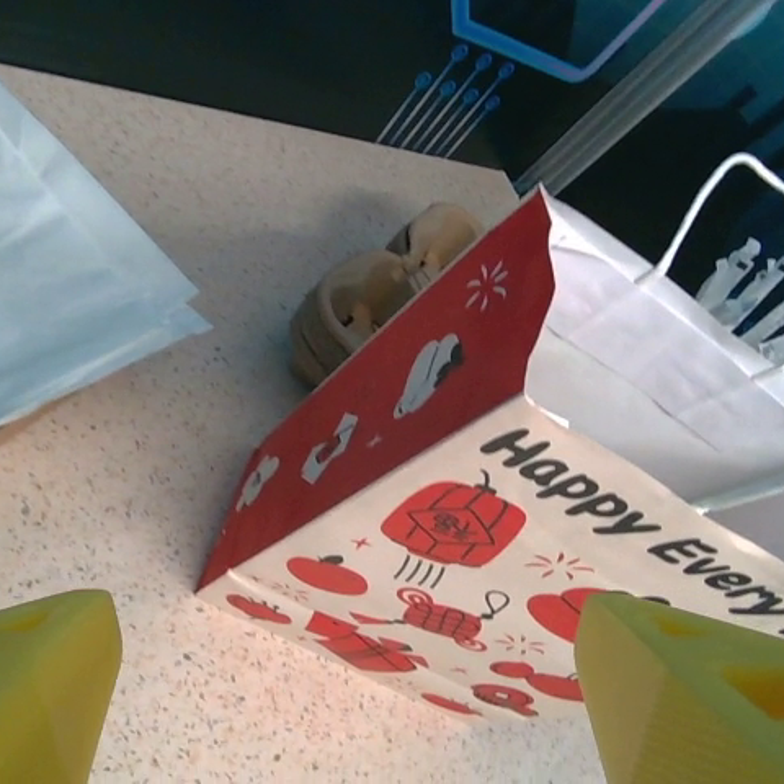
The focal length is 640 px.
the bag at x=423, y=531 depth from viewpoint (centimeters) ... 24.4
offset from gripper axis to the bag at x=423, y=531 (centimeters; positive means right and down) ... [2.9, 8.6]
